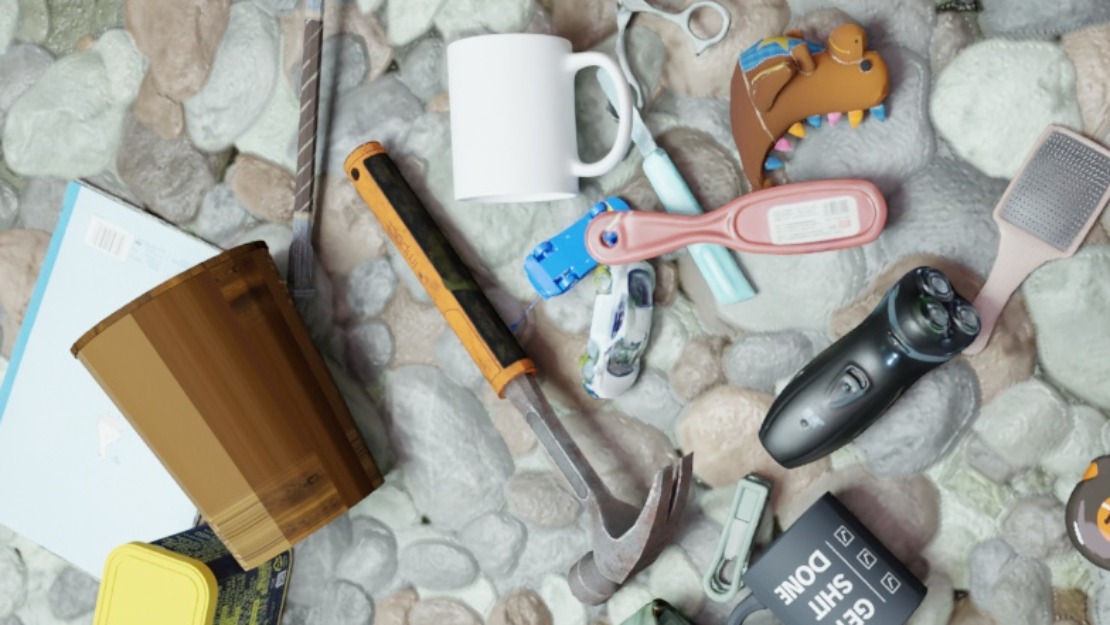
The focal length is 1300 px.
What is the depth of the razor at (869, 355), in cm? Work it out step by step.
Edge pixels: (772, 459), (958, 291)
True size across the line of sight ~ 13.9 cm
Apparent size = sqrt((958 - 772)**2 + (459 - 291)**2) = 251 px
Depth = focal length * true size / apparent size = 1300 * 13.9 / 251 = 72.0 cm
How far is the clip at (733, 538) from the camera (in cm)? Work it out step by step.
Edge pixels: (762, 478), (718, 602)
True size across the line of sight ~ 7.8 cm
Apparent size = sqrt((762 - 718)**2 + (602 - 478)**2) = 132 px
Depth = focal length * true size / apparent size = 1300 * 7.8 / 132 = 76.8 cm
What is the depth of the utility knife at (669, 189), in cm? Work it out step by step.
Edge pixels: (605, 76), (736, 304)
True size across the line of sight ~ 15.6 cm
Apparent size = sqrt((736 - 605)**2 + (304 - 76)**2) = 263 px
Depth = focal length * true size / apparent size = 1300 * 15.6 / 263 = 77.1 cm
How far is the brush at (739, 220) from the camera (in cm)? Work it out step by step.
Edge pixels: (584, 241), (887, 209)
True size across the line of sight ~ 17.6 cm
Apparent size = sqrt((887 - 584)**2 + (241 - 209)**2) = 305 px
Depth = focal length * true size / apparent size = 1300 * 17.6 / 305 = 75.0 cm
